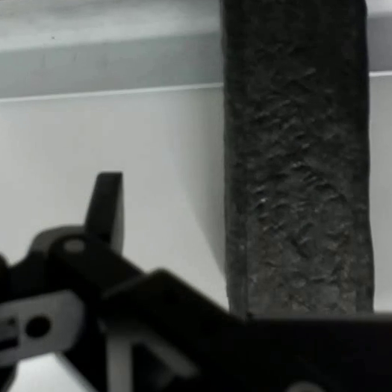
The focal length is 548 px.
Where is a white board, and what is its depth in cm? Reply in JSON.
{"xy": [5, 175], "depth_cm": 26.4}
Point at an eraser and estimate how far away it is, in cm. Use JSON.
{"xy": [299, 138], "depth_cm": 19.0}
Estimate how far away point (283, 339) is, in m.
0.083
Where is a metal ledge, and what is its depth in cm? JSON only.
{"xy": [42, 48], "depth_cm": 25.8}
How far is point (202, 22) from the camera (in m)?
0.234
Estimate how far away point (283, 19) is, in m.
0.190
